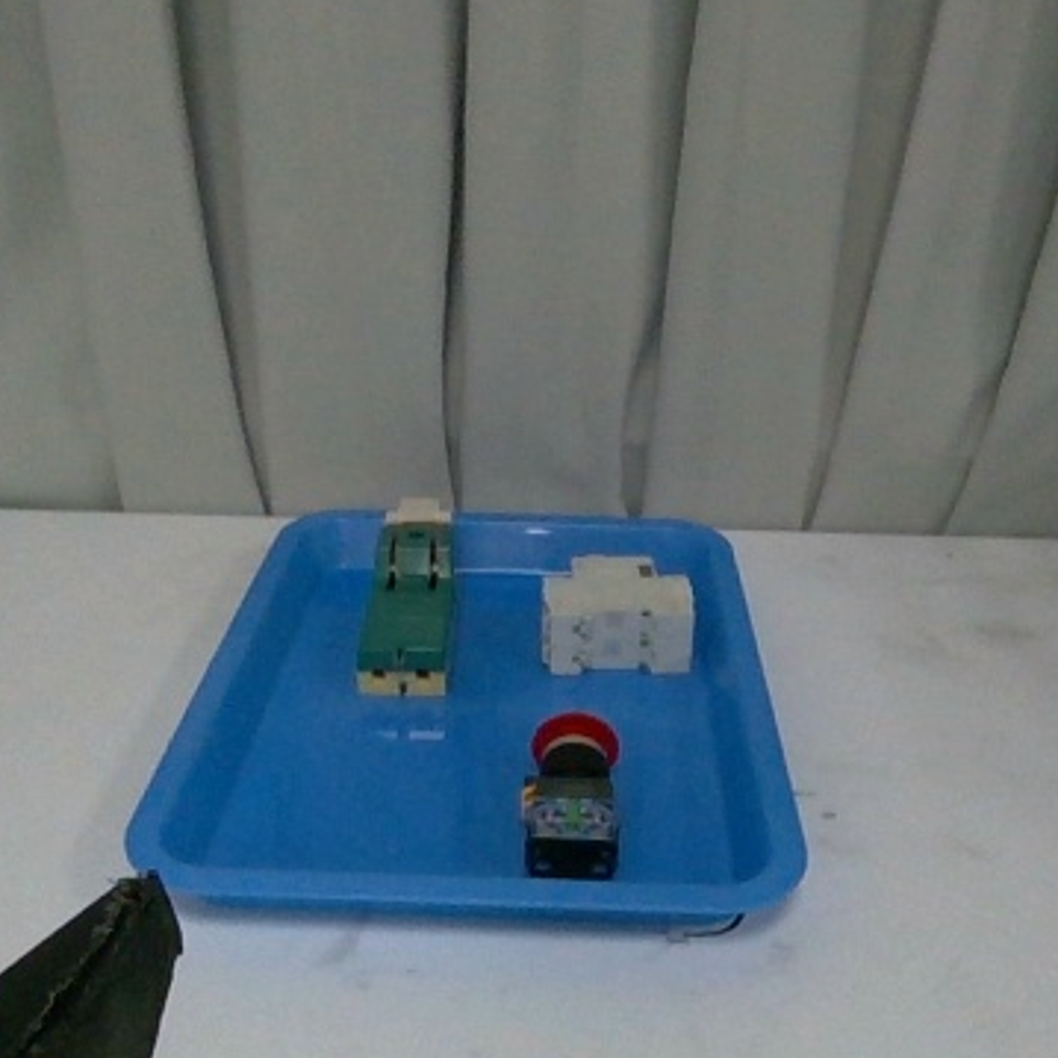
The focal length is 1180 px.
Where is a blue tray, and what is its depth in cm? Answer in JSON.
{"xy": [293, 806], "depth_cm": 51.8}
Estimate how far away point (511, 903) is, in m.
0.43
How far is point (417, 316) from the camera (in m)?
0.67
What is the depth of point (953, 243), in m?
0.64
